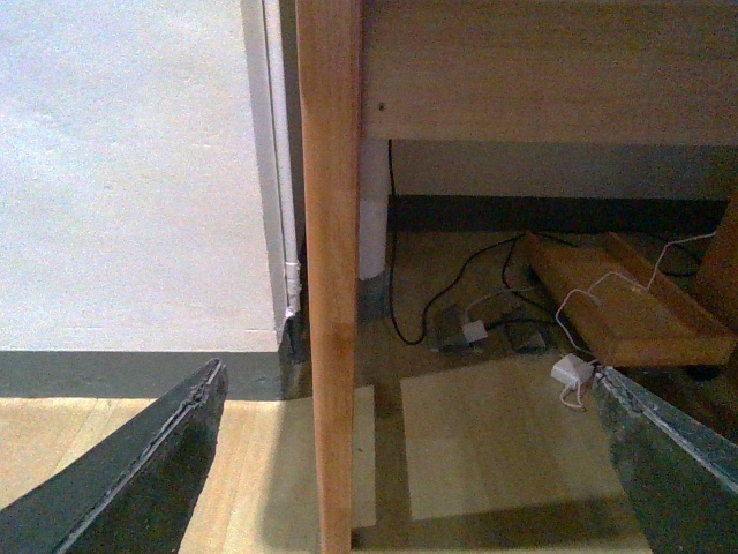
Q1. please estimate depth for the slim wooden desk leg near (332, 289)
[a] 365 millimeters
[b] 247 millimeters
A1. [a] 365 millimeters

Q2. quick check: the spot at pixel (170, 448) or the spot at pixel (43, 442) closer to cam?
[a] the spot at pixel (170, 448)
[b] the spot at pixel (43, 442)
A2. [a] the spot at pixel (170, 448)

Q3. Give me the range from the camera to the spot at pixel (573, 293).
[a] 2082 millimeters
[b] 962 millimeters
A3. [b] 962 millimeters

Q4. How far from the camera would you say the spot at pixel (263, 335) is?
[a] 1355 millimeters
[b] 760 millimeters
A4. [b] 760 millimeters

